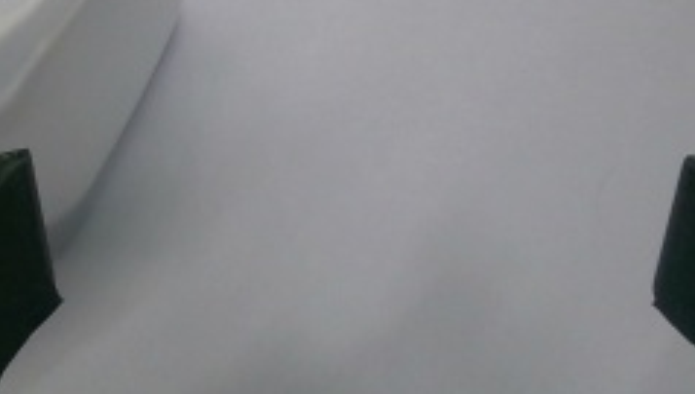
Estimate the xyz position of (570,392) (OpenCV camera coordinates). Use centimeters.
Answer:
(4.7, 4.2, 13.8)

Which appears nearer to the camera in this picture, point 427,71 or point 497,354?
point 497,354

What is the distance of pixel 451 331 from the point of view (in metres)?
0.144

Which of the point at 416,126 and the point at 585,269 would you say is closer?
the point at 585,269

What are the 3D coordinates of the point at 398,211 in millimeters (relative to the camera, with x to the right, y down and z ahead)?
(13, 4, 162)

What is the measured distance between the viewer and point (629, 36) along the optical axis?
0.213 metres

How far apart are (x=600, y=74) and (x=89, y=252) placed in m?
0.158

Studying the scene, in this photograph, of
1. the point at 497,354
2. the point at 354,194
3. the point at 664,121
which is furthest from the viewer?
the point at 664,121

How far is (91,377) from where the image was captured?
0.128 meters

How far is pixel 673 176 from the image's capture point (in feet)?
0.587

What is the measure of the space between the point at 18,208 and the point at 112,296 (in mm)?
63

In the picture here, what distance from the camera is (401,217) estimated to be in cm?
16.1

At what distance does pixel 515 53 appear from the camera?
0.664 ft

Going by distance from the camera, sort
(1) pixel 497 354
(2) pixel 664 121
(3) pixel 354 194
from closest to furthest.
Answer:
(1) pixel 497 354
(3) pixel 354 194
(2) pixel 664 121

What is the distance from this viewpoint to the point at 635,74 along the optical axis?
0.202m

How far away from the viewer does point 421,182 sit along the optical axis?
16.8 centimetres

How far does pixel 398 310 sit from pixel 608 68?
0.112m

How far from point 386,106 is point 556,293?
6.9cm

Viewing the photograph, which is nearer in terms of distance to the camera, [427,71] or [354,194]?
[354,194]

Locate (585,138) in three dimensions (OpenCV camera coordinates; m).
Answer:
(0.067, -0.017, 0.184)

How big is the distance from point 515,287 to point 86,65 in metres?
0.113

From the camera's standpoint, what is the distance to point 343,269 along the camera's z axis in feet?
0.494

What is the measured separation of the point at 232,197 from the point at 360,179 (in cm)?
3.4
